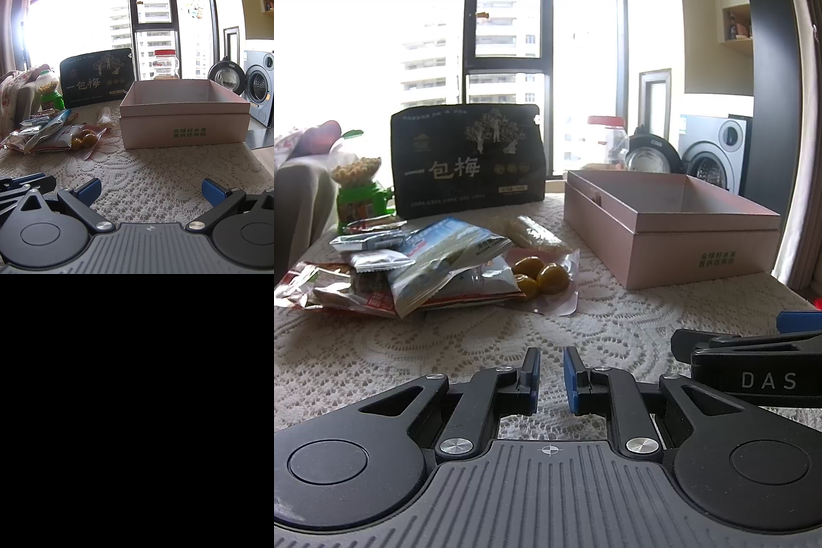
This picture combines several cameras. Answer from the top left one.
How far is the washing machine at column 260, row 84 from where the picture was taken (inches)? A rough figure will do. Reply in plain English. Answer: In camera coordinates, the washing machine at column 260, row 84 has a depth of 50 in.
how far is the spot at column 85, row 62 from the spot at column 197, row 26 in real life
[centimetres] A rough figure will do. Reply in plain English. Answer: Measured point to point, the spot at column 197, row 26 and the spot at column 85, row 62 are 249 cm apart.
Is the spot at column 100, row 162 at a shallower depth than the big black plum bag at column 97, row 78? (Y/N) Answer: Y
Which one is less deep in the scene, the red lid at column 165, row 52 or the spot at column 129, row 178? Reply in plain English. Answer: The red lid at column 165, row 52 and the spot at column 129, row 178 differ in depth, and the closer of them is the spot at column 129, row 178.
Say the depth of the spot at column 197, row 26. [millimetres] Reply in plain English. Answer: In this image, the depth of the spot at column 197, row 26 is roughly 1985 mm.
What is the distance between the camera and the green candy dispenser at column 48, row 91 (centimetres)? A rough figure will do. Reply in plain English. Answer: From the lens, the green candy dispenser at column 48, row 91 is about 44 cm away.
